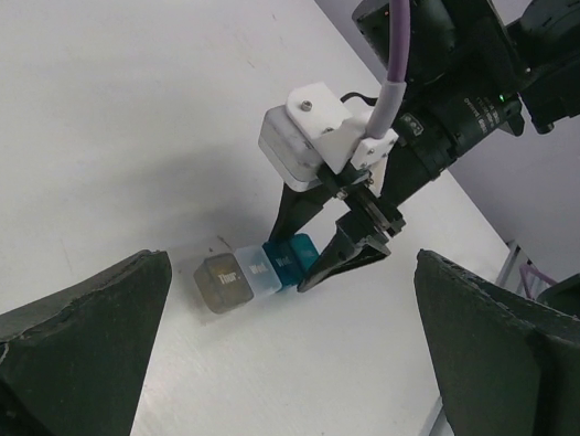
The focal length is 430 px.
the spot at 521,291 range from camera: 65cm
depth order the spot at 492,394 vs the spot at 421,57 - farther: the spot at 421,57
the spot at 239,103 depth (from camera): 47cm
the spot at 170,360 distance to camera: 28cm
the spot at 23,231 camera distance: 27cm
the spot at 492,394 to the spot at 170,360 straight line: 23cm
